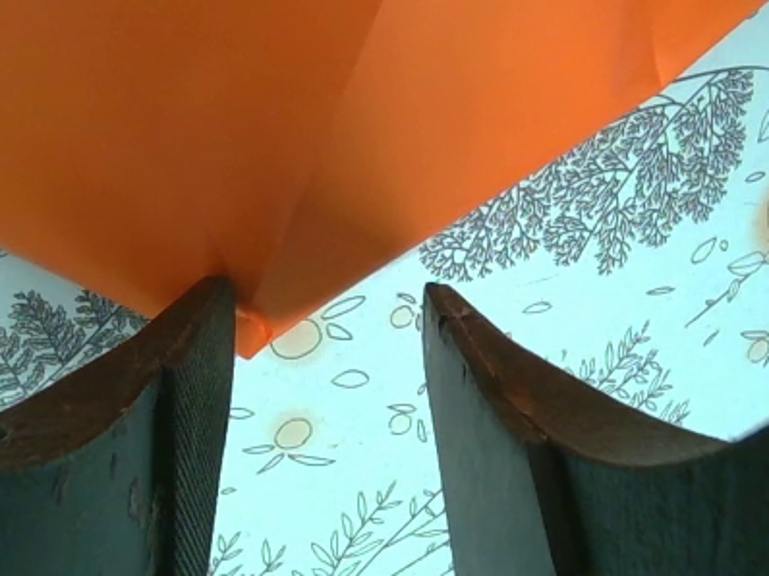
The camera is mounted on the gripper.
Report the distance the orange paper at (x=169, y=8) lies ahead of the fingertips along the gripper's heading.
A: 3.9 centimeters B: 2.6 centimeters C: 5.9 centimeters D: 9.0 centimeters
-> B
From the jaws, how far left or right is the orange paper at (x=169, y=8)?
A: left: 2.7 centimeters B: right: 2.7 centimeters
-> A
